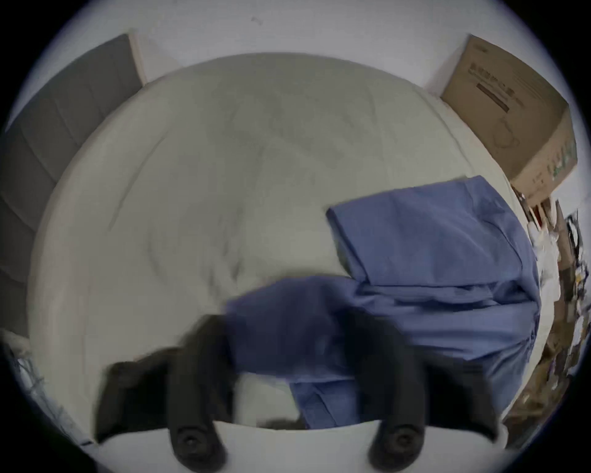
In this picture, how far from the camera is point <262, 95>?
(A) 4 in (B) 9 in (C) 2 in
B
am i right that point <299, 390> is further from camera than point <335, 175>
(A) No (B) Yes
A
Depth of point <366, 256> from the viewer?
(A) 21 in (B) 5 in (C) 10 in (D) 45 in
B
